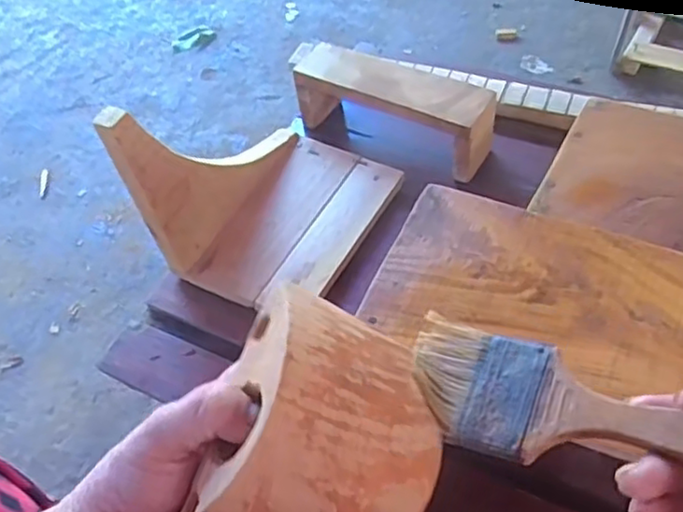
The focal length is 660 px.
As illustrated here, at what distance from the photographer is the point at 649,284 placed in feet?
1.443

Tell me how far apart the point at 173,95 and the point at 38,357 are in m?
0.515

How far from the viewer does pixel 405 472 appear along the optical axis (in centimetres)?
30.2

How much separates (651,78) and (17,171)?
1033 millimetres

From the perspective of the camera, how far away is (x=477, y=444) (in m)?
0.304

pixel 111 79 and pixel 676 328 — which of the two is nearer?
pixel 676 328

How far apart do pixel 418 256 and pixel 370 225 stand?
172mm

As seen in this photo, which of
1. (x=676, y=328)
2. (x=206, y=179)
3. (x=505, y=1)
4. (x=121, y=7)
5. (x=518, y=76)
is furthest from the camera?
(x=121, y=7)

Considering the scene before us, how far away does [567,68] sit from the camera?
1086 millimetres

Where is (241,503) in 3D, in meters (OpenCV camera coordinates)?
(-0.040, 0.100, 0.269)

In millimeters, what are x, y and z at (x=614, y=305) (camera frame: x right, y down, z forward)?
(181, 33, 433)

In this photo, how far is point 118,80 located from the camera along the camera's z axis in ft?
3.899

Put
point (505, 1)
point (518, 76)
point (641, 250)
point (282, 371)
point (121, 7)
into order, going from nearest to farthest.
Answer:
point (282, 371), point (641, 250), point (518, 76), point (505, 1), point (121, 7)

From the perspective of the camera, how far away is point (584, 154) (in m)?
0.601

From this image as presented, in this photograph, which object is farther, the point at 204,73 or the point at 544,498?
the point at 204,73

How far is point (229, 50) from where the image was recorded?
1212 mm

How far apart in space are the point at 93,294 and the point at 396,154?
44.4 centimetres

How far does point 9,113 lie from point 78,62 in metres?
0.157

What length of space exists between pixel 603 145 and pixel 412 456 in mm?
415

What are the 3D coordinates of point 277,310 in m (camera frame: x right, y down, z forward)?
(-0.029, 0.025, 0.299)

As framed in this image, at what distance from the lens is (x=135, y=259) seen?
91.8cm

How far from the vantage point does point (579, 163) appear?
23.33 inches

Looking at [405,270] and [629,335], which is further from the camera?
[405,270]
